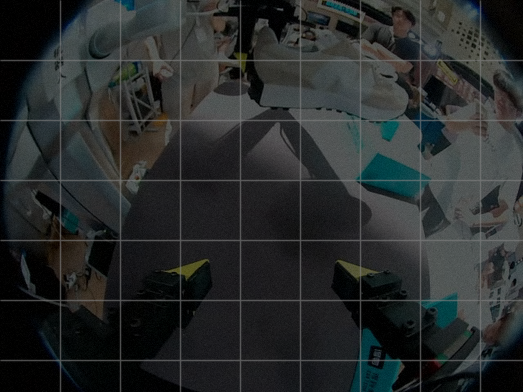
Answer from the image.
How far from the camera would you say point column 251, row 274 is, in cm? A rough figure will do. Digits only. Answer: 34
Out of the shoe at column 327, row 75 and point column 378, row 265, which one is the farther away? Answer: point column 378, row 265
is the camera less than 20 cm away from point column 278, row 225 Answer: No.
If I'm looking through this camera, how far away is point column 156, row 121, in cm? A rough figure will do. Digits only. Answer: 161
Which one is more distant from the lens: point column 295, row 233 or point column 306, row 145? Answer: point column 306, row 145
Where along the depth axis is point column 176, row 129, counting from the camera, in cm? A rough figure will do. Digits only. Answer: 91
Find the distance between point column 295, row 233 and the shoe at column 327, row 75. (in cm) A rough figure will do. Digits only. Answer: 33
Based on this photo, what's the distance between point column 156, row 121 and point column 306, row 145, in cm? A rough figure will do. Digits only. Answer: 204
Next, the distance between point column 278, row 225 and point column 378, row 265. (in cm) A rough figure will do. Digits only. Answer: 30
